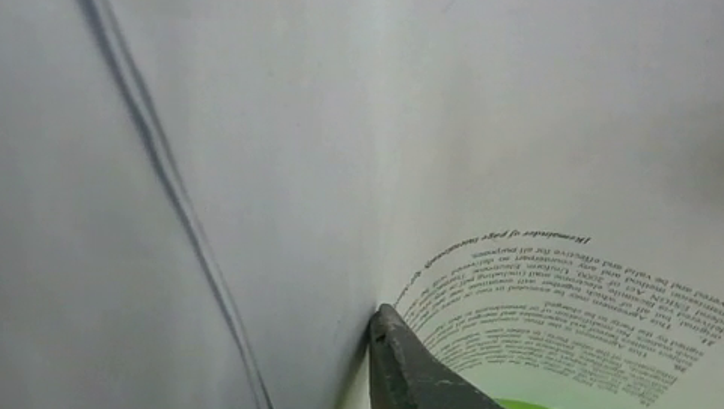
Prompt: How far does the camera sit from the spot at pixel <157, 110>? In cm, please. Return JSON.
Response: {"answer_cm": 7.8}

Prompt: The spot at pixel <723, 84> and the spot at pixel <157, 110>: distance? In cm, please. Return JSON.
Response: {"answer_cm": 11.6}

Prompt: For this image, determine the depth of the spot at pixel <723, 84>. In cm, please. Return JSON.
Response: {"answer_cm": 13.8}

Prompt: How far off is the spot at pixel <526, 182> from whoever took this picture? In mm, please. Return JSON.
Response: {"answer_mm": 162}

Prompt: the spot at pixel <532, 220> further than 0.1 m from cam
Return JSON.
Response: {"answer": true}

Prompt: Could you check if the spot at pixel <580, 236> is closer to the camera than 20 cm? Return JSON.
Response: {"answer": true}

